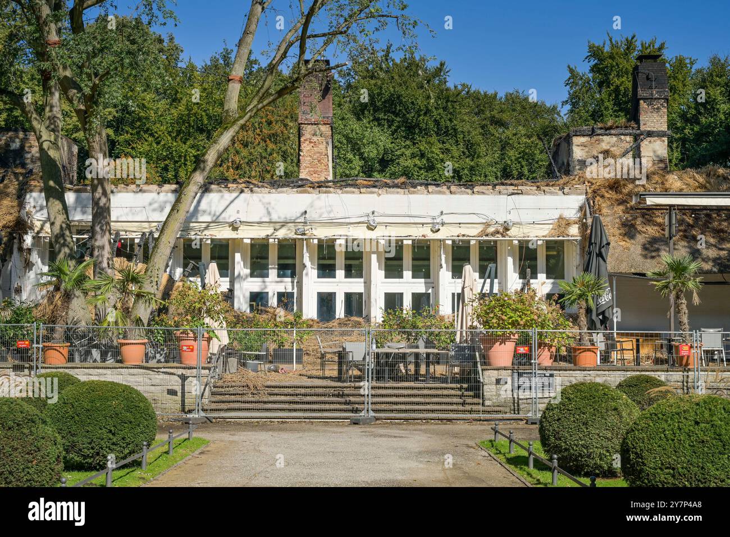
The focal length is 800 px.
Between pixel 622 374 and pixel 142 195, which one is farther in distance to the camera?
pixel 142 195

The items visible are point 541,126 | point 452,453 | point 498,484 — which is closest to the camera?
point 498,484

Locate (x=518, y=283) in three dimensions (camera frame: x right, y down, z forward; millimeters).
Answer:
(4596, 462, 23859)

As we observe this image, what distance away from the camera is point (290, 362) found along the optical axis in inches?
773

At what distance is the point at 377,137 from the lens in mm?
42125

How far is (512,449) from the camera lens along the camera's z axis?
511 inches

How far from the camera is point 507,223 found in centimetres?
2320

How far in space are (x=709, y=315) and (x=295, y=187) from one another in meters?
12.7

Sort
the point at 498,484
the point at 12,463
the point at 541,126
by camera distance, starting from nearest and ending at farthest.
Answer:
1. the point at 12,463
2. the point at 498,484
3. the point at 541,126

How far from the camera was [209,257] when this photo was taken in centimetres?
2392

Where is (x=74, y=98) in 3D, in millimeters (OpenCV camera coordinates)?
(-7011, -4112, 19234)

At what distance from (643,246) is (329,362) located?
30.8 ft

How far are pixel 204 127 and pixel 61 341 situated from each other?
2640 centimetres

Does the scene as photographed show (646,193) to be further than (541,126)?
No

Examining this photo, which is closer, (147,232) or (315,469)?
(315,469)

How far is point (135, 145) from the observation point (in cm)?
4169

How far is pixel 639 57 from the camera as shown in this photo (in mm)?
28531

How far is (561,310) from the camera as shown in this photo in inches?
822

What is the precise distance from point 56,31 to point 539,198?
1385cm

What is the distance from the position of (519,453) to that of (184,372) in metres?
7.71

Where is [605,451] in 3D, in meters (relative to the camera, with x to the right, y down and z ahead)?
(3.25, 2.48, 10.78)

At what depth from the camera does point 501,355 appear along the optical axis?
1766 cm

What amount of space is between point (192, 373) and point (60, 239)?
5.40 m
